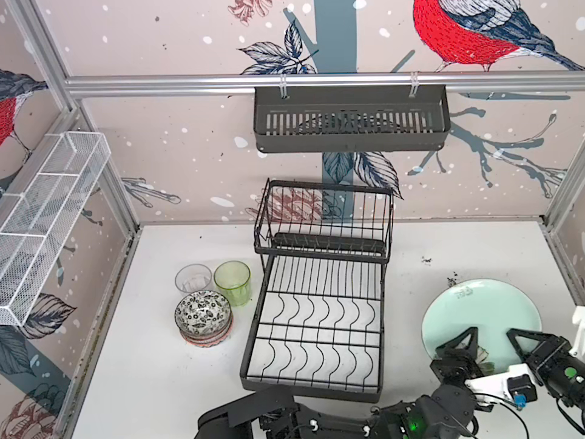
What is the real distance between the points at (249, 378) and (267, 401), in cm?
43.5
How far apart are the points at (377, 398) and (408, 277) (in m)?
0.34
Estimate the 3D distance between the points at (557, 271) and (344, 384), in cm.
64.4
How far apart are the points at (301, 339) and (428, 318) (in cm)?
29.5
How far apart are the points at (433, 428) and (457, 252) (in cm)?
67.8
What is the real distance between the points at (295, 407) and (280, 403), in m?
0.02
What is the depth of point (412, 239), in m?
1.26
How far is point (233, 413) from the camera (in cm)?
50.4
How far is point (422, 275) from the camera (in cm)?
112.0
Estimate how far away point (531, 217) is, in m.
1.29
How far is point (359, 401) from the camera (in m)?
0.90
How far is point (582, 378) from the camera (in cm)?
61.7
